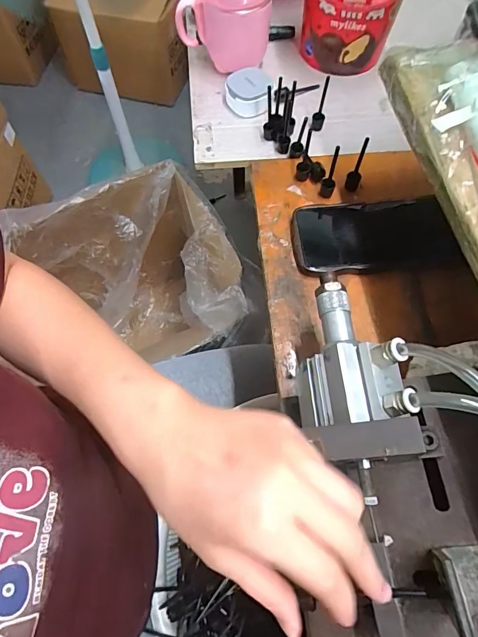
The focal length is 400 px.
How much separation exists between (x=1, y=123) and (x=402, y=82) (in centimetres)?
111.1

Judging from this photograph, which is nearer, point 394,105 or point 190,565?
point 394,105

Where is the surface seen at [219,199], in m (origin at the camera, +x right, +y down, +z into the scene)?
(-0.067, -0.404, 1.325)

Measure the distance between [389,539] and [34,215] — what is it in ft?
2.489

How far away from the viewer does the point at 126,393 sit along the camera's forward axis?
22.1 centimetres

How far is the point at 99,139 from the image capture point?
1400 millimetres

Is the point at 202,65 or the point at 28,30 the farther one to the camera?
the point at 28,30

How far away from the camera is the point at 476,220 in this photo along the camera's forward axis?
248mm

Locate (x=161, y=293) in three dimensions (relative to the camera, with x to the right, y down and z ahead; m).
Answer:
(-0.209, -0.070, 1.061)

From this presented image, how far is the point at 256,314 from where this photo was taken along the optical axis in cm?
67.8

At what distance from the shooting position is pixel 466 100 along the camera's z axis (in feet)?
0.909

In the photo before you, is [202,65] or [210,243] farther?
[210,243]

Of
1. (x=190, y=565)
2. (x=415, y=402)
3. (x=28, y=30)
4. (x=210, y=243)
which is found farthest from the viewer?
(x=28, y=30)

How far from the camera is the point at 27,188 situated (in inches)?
45.13

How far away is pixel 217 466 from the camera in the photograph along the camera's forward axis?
186mm

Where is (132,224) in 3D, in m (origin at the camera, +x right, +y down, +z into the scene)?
(-0.235, -0.209, 0.860)

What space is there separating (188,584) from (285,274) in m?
0.355

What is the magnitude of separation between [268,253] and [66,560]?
296mm

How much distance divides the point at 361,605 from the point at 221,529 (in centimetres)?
14.6

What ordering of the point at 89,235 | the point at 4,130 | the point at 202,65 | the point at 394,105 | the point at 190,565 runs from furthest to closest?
the point at 4,130 > the point at 89,235 > the point at 202,65 > the point at 190,565 > the point at 394,105

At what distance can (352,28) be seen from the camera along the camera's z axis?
0.452 m

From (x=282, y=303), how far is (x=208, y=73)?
345 millimetres

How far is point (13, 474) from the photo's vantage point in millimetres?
198
